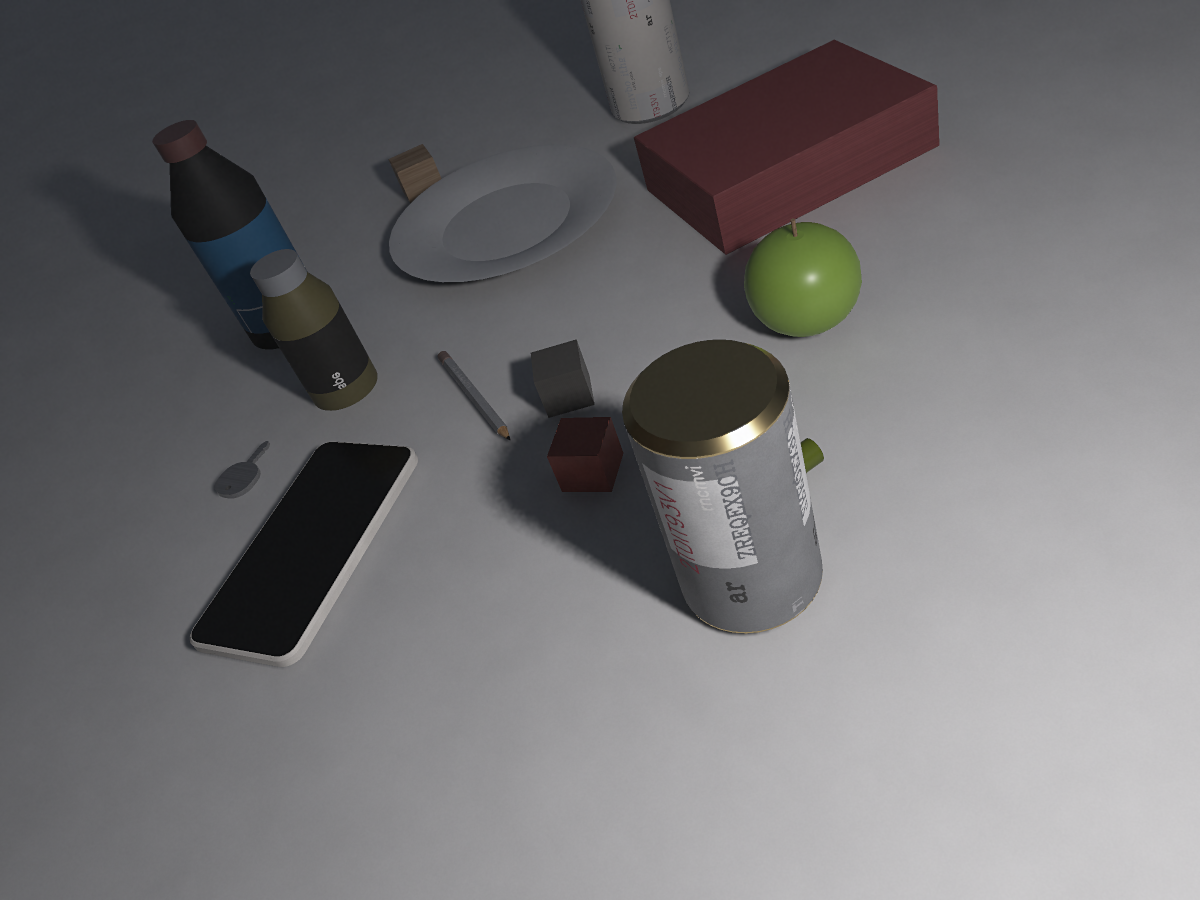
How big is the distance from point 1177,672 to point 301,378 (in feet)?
1.645

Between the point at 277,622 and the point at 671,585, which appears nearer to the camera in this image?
the point at 671,585

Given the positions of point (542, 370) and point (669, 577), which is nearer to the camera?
point (669, 577)

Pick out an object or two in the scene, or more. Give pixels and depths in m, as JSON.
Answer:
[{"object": "phone", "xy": [304, 554], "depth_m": 0.557}]

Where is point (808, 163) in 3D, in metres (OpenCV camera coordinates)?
(0.133, -0.183, 0.650)

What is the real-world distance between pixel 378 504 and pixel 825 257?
280 millimetres

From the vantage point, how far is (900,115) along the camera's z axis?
2.163 ft

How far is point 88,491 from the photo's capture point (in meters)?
0.667

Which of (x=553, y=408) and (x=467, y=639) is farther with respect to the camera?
(x=553, y=408)

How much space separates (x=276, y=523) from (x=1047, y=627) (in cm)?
40.5

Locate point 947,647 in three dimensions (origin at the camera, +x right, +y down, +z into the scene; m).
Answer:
(0.145, 0.083, 0.425)

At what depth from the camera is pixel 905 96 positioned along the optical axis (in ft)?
2.157

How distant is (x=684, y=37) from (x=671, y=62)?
0.474 feet

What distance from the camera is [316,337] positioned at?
0.620 meters

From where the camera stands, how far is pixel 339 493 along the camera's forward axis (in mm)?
586

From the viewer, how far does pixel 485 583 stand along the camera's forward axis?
0.518 meters

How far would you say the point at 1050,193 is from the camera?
62.0 cm

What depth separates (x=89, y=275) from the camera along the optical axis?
0.898m
